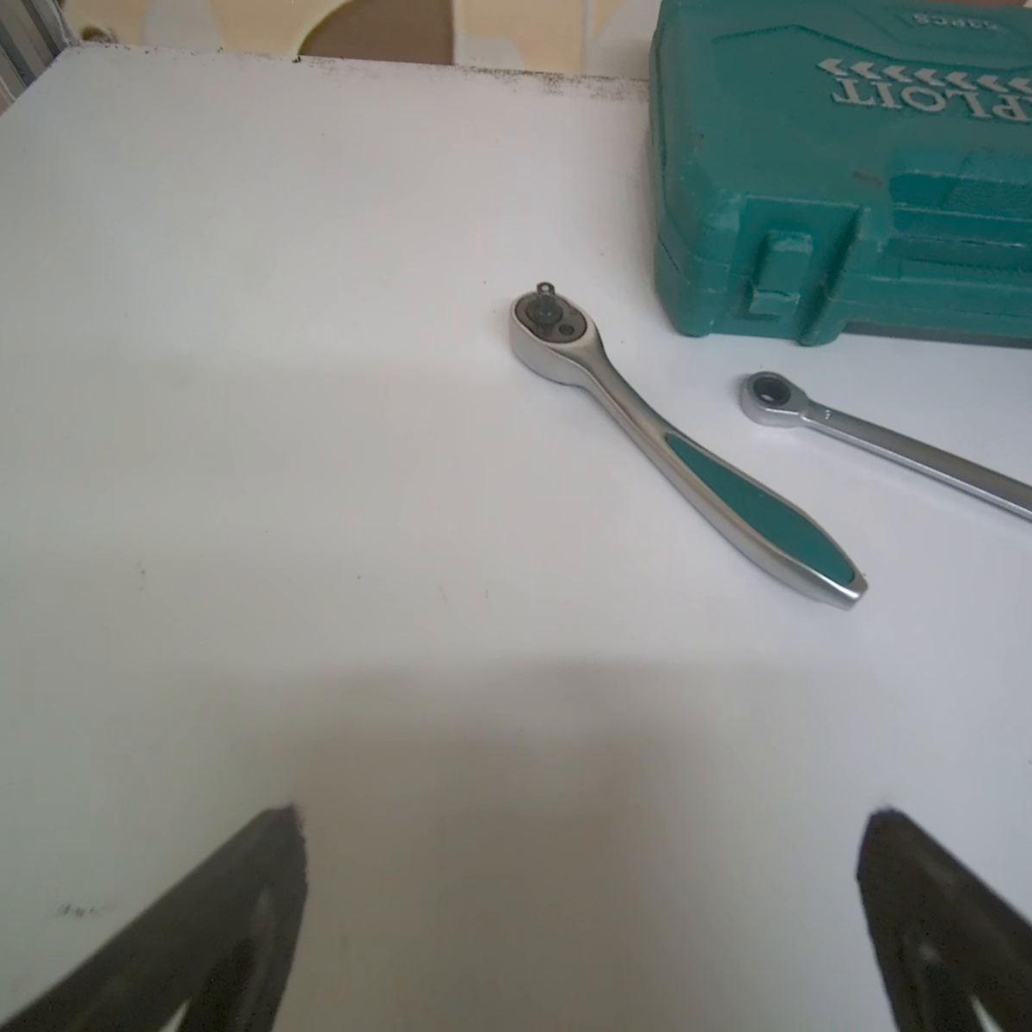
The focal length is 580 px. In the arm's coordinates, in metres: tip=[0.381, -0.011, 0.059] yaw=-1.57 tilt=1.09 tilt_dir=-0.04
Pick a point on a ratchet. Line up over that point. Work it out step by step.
Ratchet: at (680, 448)
Spot straight below the gripper: (566, 875)
Offset right in the image: about 0.035 m
Offset up in the image: about 0.115 m
Image right, in the arm's axes = (cos(yaw), sin(yaw)) = (cos(-1.57), sin(-1.57)) = (0.001, -1.000)
Image up, in the arm's axes = (-sin(yaw), cos(yaw)) = (1.000, 0.001)
Move = offset right * image right + offset up * image up = 0.035 * (0.001, -1.000) + 0.115 * (1.000, 0.001) = (0.115, -0.035) m
New position = tip + move = (0.381, -0.011) + (0.115, -0.035) = (0.496, -0.046) m
Length of the move = sqrt(0.115^2 + (-0.035)^2) = 0.120 m
Lined up before the move (within 0.02 m)? 0.120 >= 0.02, so no
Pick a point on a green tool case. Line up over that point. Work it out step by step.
Green tool case: at (994, 180)
Spot straight below the gripper: (566, 875)
Offset right in the image: about 0.150 m
Offset up in the image: about 0.203 m
Image right, in the arm's axes = (cos(yaw), sin(yaw)) = (cos(-1.57), sin(-1.57)) = (0.001, -1.000)
Image up, in the arm's axes = (-sin(yaw), cos(yaw)) = (1.000, 0.001)
Move = offset right * image right + offset up * image up = 0.150 * (0.001, -1.000) + 0.203 * (1.000, 0.001) = (0.203, -0.150) m
New position = tip + move = (0.381, -0.011) + (0.203, -0.150) = (0.584, -0.161) m
Length of the move = sqrt(0.203^2 + (-0.150)^2) = 0.252 m
Lined up before the move (within 0.02 m)? 0.252 >= 0.02, so no
